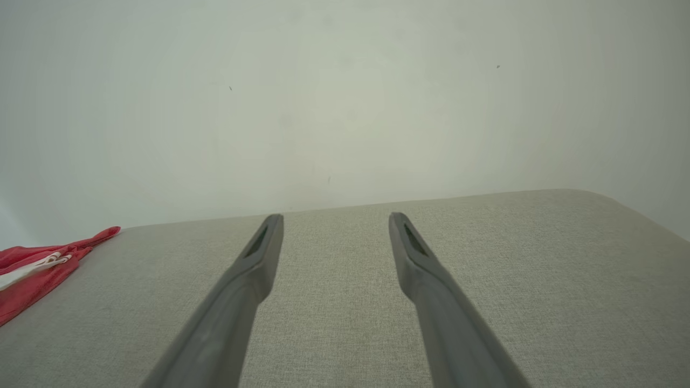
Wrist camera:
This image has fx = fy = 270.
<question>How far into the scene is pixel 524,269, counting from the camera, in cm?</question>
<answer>28.4 centimetres</answer>
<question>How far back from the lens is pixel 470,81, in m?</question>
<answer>0.542 metres</answer>
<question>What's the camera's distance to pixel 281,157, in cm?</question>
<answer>65.8 centimetres</answer>
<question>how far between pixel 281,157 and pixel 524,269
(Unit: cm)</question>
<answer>55.5 centimetres</answer>
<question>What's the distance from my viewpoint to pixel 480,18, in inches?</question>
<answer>19.4 inches</answer>
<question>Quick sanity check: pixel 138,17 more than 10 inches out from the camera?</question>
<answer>yes</answer>
